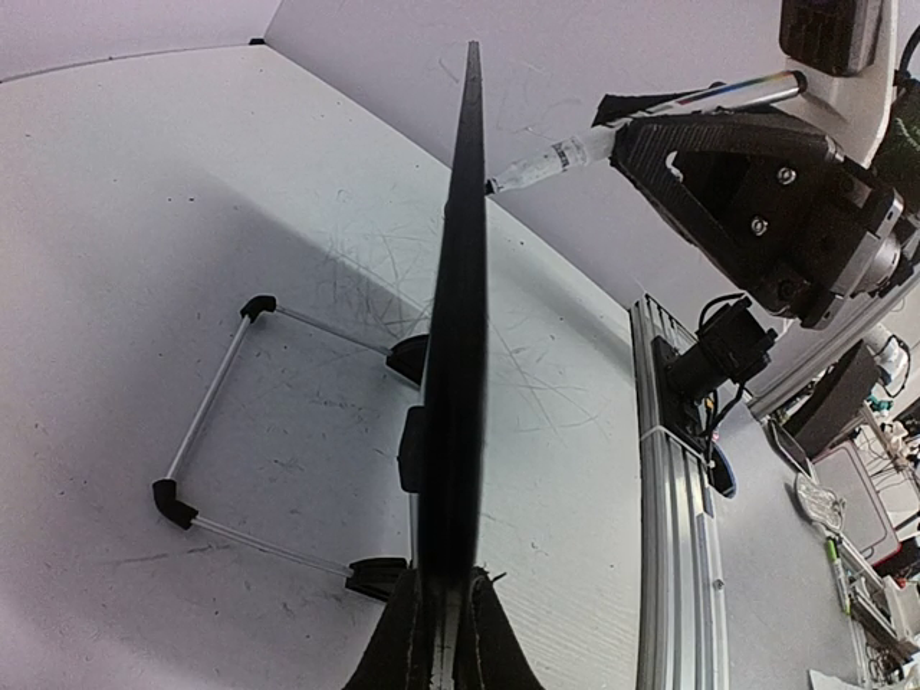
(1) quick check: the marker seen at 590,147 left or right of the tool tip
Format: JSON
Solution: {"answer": "right"}
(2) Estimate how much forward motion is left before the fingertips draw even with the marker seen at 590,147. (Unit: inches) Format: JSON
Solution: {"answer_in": 3.3}
